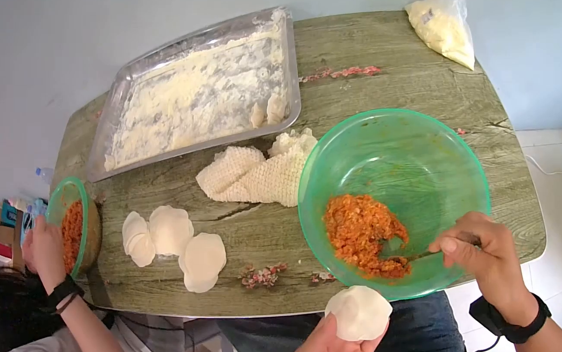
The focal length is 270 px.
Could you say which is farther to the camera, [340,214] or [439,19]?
[439,19]

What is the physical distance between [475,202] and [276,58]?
0.44 meters

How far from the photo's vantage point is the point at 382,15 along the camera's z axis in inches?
19.82

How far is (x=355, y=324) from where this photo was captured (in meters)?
0.24

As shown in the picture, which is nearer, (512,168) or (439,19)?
(512,168)

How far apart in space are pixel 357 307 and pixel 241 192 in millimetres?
230

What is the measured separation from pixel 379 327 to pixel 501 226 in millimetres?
165

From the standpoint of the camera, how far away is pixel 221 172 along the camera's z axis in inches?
15.65

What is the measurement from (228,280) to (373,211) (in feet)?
0.76

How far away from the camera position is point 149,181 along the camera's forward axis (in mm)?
474

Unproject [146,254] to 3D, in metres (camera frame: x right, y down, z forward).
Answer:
(-0.245, 0.130, 0.415)

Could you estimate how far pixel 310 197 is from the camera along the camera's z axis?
31.3 cm

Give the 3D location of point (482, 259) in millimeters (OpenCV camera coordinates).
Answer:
(180, 74, 180)

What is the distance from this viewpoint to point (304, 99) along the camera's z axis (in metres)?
0.46

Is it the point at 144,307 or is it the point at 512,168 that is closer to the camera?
the point at 512,168

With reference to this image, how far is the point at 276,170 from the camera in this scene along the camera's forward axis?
36.0 cm

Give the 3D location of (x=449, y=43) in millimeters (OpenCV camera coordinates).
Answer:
(317, -274, 401)

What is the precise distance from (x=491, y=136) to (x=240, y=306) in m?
0.49

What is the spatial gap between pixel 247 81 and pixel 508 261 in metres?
0.51

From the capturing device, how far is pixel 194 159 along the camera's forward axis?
1.530ft

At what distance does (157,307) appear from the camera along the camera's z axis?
37.6 cm
